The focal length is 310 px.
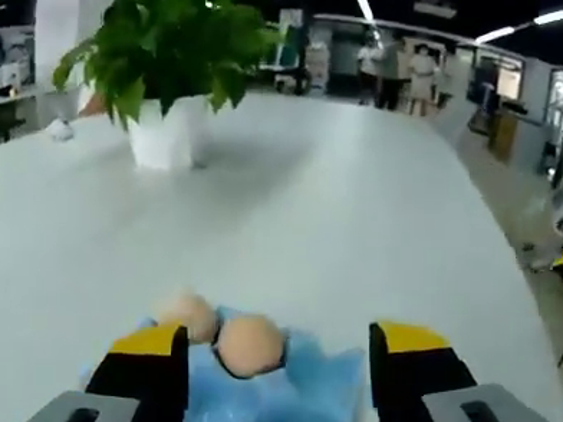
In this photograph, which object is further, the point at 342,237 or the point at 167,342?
the point at 342,237

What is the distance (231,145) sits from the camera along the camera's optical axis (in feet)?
2.193

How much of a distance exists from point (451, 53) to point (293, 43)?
208.22 inches

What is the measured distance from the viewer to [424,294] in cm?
28.3

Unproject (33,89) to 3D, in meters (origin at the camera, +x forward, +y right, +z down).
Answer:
(1.879, -2.214, -1.026)

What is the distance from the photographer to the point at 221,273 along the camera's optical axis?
0.294m

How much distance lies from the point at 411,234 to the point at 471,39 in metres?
6.555

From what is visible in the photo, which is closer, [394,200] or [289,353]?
[289,353]

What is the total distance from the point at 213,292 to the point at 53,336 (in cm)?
15.4

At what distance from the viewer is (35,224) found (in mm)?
309

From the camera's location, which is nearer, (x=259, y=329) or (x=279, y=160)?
(x=259, y=329)

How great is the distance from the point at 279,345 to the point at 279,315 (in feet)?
0.244

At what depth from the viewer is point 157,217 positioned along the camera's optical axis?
372mm

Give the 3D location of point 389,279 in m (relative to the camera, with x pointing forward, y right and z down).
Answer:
(0.305, 0.115, 0.074)

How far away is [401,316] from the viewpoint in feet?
0.845

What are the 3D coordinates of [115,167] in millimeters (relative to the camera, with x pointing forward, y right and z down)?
(503, -309, -77)

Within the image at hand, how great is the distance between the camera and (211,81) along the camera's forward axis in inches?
16.98

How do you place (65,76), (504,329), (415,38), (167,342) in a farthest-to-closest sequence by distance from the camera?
(415,38) → (65,76) → (504,329) → (167,342)

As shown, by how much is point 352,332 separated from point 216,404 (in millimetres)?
137

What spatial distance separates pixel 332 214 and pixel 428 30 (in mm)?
6340

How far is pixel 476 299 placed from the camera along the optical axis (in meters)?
0.274

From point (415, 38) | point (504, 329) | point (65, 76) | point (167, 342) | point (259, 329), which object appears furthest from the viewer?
point (415, 38)

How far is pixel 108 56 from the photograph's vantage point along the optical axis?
34.1 cm
